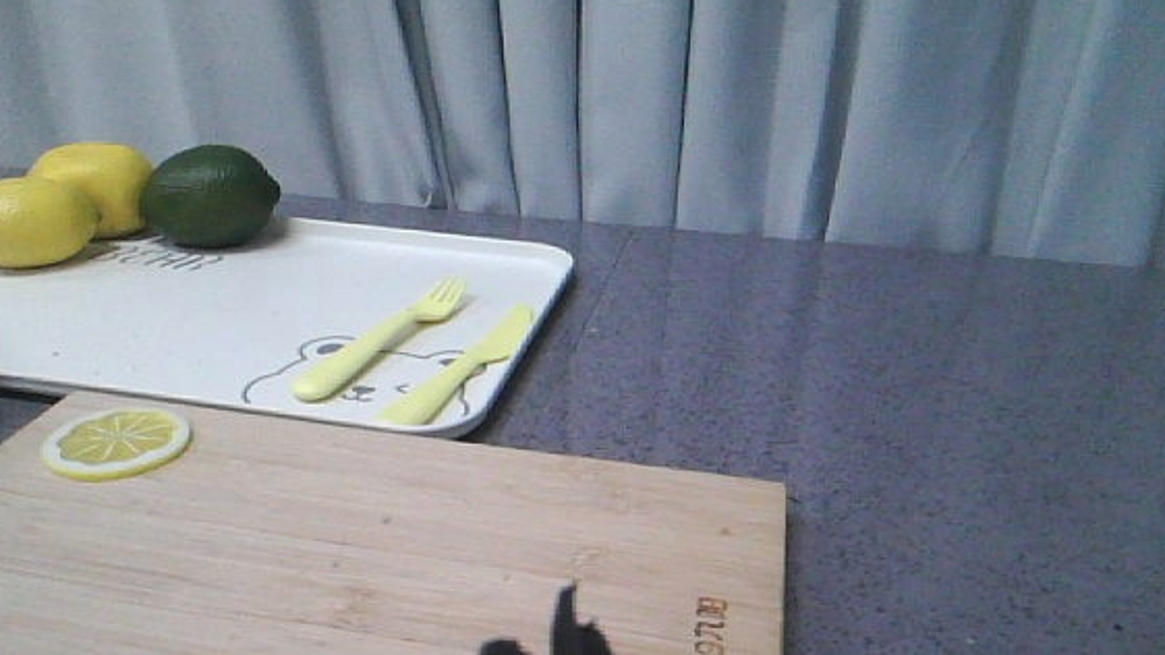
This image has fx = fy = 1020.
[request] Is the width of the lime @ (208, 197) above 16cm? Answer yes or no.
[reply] No.
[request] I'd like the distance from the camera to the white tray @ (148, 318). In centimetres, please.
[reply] 59cm.
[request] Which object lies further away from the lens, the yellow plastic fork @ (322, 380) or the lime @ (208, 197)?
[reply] The lime.
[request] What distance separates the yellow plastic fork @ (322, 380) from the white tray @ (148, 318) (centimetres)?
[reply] 14cm.
